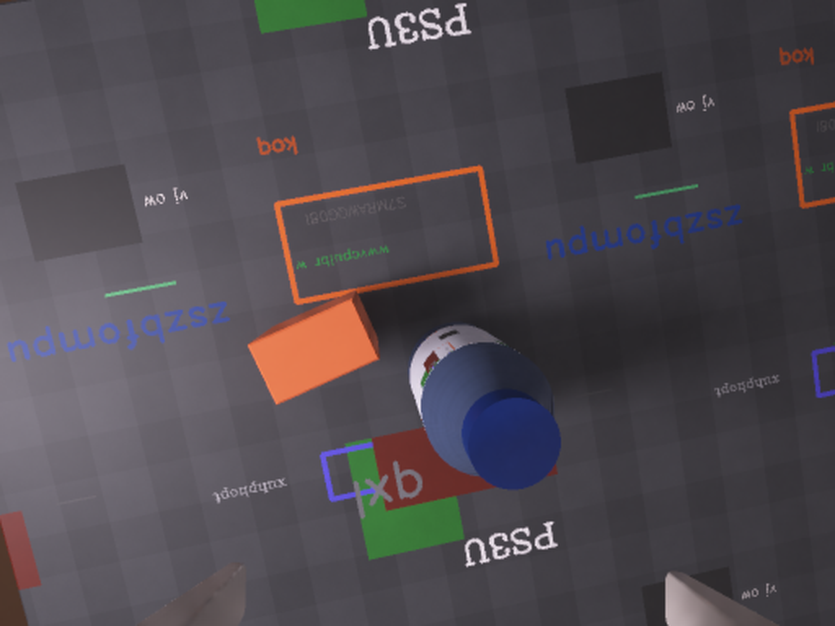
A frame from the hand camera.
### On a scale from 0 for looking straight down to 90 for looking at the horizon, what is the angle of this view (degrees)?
7 degrees

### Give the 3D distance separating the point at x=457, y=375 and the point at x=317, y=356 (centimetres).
6cm

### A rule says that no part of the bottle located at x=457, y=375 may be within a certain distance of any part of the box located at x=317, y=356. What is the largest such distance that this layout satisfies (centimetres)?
2cm

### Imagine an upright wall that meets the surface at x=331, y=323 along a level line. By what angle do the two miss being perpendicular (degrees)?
0 degrees

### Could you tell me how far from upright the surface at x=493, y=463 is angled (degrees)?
90 degrees

